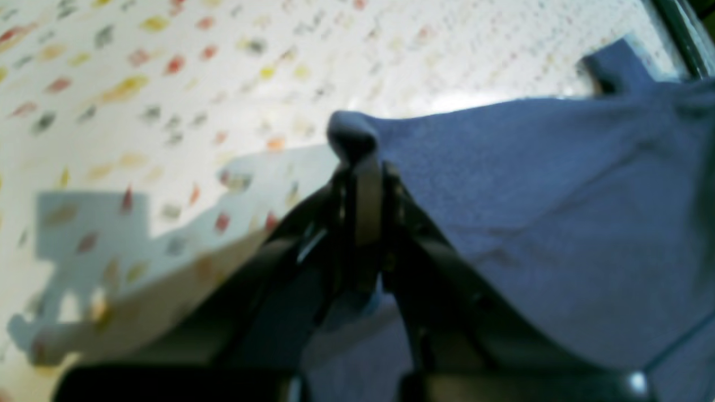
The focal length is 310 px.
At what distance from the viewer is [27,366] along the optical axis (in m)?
0.132

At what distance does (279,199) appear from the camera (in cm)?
19.1

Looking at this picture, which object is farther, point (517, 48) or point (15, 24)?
point (517, 48)

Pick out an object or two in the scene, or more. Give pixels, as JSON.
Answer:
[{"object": "pinched cloth", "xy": [549, 197]}]

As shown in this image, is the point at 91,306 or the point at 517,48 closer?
the point at 91,306

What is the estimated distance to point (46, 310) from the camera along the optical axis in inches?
5.55

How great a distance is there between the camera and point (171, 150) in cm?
18.2

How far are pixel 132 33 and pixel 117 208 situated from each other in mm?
120

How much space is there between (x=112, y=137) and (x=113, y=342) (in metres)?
0.110

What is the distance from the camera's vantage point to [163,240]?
165 millimetres

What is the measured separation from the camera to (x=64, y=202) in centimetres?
15.7

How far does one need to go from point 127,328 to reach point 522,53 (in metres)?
0.398

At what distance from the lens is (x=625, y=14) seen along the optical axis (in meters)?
0.435

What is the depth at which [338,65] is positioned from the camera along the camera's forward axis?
241 millimetres

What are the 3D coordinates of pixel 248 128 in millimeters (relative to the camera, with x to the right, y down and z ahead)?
(-70, -47, 201)

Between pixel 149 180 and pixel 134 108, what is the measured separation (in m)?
0.048

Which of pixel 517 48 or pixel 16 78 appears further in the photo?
pixel 517 48

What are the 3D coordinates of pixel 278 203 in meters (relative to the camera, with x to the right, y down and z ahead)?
(-0.049, 0.001, 0.190)
